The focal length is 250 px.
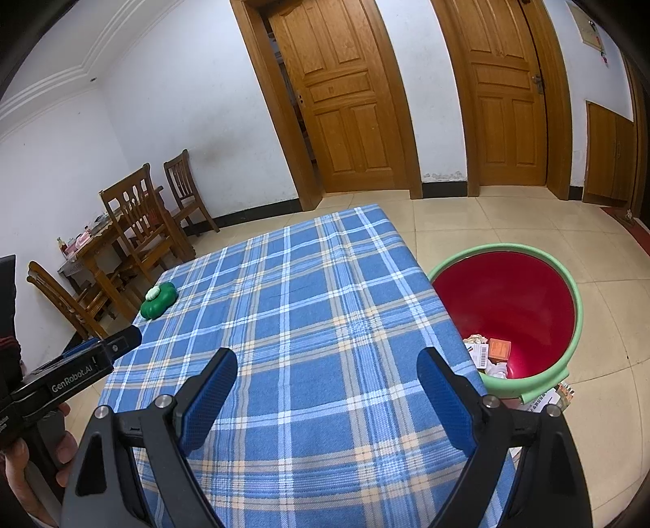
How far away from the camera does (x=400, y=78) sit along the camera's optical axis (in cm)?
115.7

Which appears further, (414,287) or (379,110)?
(379,110)

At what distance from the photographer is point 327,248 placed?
16.30 inches

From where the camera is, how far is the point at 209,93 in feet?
4.772

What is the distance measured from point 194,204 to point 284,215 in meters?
0.902

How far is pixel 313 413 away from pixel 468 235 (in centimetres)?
137.4

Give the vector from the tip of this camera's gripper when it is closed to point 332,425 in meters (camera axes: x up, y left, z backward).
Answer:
(-0.087, -0.005, -0.063)

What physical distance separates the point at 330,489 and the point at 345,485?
0.041ft

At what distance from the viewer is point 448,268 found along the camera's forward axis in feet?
1.175

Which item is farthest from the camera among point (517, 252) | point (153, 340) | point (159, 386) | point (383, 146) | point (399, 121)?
point (383, 146)

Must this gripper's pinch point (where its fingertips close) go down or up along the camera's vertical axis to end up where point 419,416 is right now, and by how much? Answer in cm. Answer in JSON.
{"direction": "down", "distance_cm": 7.4}

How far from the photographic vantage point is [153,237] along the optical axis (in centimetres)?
132.2

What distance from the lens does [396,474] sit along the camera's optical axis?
14.2 centimetres

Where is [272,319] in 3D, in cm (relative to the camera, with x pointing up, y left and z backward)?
(-4.9, 6.9, -31.8)

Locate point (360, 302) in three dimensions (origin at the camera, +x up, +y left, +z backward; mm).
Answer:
(-24, -41, -297)

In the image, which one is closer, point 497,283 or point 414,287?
point 414,287

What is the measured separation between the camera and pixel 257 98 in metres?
1.460

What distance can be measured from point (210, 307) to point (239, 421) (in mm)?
221

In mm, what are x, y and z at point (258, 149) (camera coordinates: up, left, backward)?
(1075, 539, -1762)

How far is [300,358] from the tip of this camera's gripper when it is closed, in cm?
14.1

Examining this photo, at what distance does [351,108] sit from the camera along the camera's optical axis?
1.606 metres

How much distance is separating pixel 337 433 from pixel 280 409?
6.3 centimetres

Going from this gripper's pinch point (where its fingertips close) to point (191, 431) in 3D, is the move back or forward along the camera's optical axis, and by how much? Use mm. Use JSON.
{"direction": "back", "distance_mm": 67}

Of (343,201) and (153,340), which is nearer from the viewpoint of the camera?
(153,340)

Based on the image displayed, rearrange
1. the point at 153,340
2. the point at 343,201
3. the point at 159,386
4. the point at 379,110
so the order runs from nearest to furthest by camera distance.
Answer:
the point at 159,386 → the point at 153,340 → the point at 379,110 → the point at 343,201

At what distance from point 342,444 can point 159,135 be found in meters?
2.824

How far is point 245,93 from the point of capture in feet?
4.721
